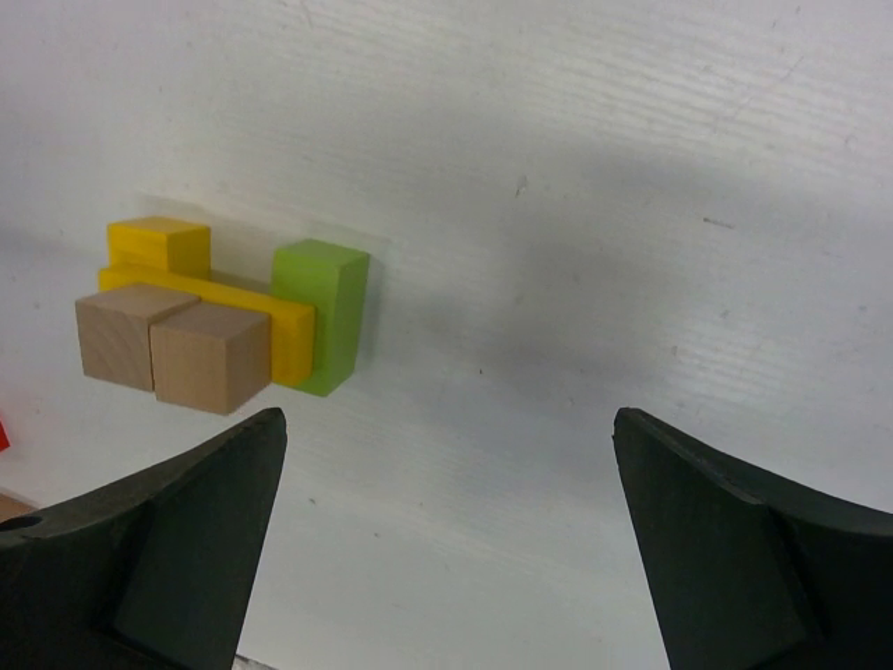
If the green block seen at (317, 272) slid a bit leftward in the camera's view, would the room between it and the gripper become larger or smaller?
larger
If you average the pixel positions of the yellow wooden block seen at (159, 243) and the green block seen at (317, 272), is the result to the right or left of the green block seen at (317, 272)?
left
